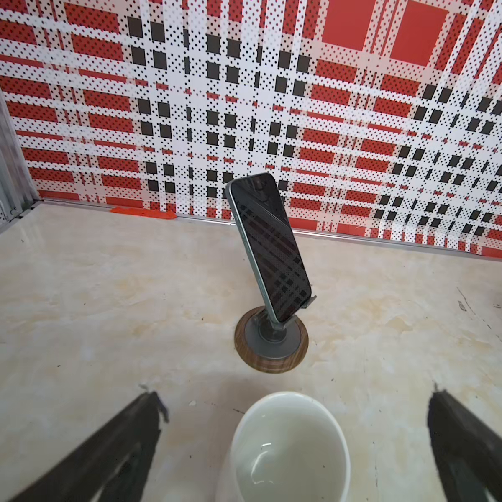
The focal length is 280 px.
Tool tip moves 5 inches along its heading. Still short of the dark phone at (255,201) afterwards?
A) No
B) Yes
B
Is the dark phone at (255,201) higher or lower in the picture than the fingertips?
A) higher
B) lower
A
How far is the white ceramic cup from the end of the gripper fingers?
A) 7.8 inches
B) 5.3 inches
A
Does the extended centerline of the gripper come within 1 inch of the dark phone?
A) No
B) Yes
A
